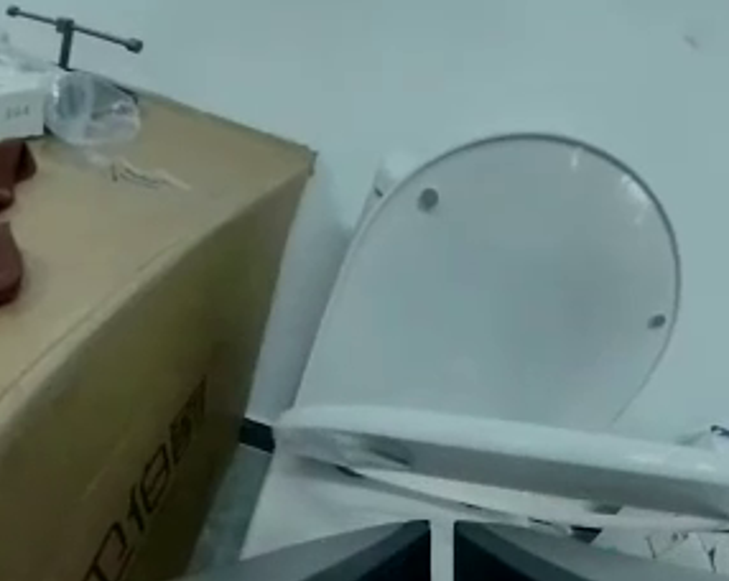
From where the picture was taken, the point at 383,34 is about 45.2 centimetres away.
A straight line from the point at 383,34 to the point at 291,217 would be 27.0 centimetres long.
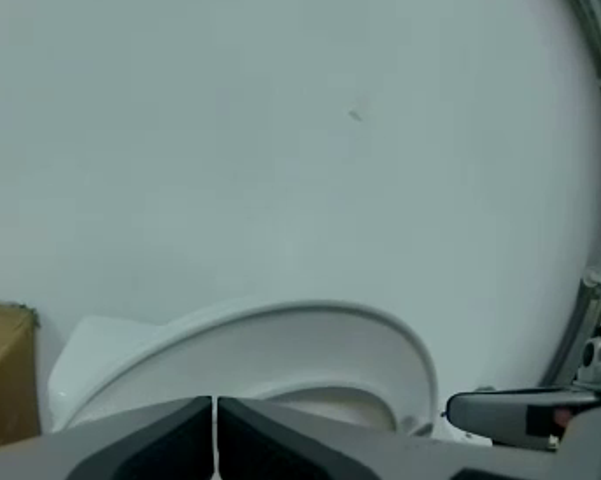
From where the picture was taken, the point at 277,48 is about 33.1 centimetres away.
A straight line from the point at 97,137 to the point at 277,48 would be 26.4 centimetres long.
